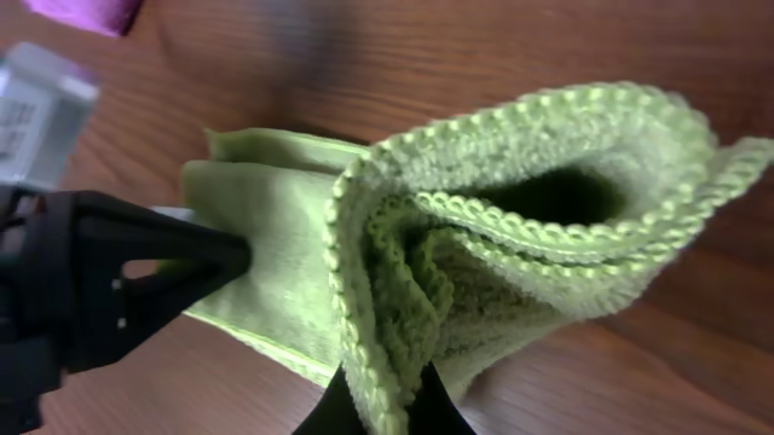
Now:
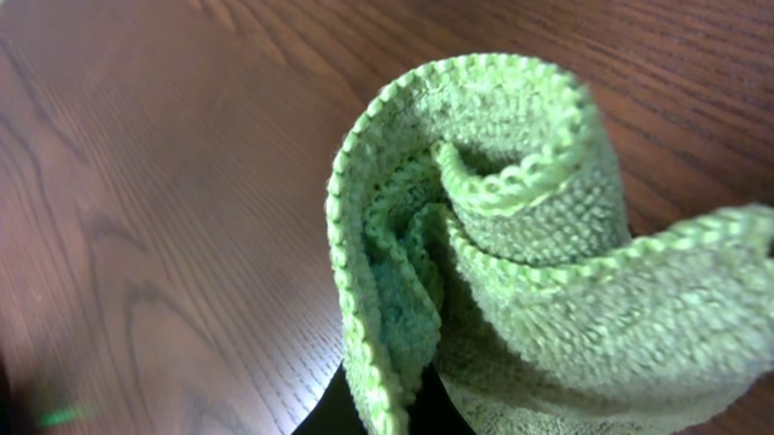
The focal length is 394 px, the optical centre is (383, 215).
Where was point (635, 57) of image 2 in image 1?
[381, 92]
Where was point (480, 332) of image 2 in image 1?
on the gripper
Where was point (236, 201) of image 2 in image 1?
hidden
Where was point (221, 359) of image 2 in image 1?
out of view
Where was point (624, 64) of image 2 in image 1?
[375, 100]
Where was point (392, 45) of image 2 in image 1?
[198, 138]
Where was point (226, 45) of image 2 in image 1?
[66, 179]
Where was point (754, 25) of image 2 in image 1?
[455, 42]
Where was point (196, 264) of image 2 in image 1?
[76, 406]
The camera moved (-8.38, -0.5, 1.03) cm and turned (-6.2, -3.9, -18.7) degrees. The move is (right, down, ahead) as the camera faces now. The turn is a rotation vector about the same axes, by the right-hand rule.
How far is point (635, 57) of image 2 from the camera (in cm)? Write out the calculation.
Match in image 1: (381, 92)
Lens distortion: small
With the camera's turn undone = (381, 92) rotated by (6.2, 3.9, 18.7) degrees = (456, 54)
Shift in x = 456 - 635 = -179 px
Pixels from centre = 456 - 383 = 73 px
Depth = (focal length * move right - pixels from centre * move ahead) / shift = (394 * (-8.38) - 73 * 1.03) / (-179) = (-3301.72 - 75.19) / (-179) = -3376.91 / (-179) = 18.9 cm
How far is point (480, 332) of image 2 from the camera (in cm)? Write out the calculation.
Match in image 1: it moves with the camera, so can't triangulate
Depth by eye ~ 8.8 cm
